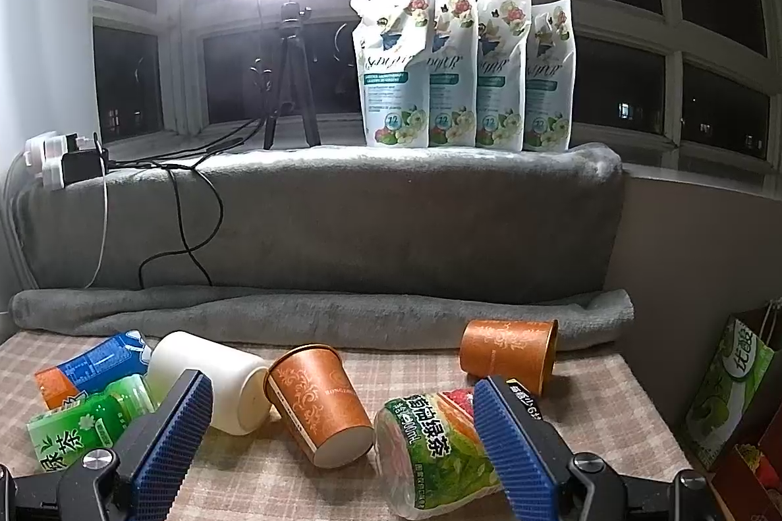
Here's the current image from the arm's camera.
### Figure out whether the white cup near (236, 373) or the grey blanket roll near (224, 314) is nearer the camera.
The white cup.

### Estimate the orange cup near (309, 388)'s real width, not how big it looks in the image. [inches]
2.2 inches.

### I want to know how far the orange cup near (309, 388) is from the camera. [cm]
28.5 centimeters.

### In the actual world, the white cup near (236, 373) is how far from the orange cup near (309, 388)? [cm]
5.8 centimeters.

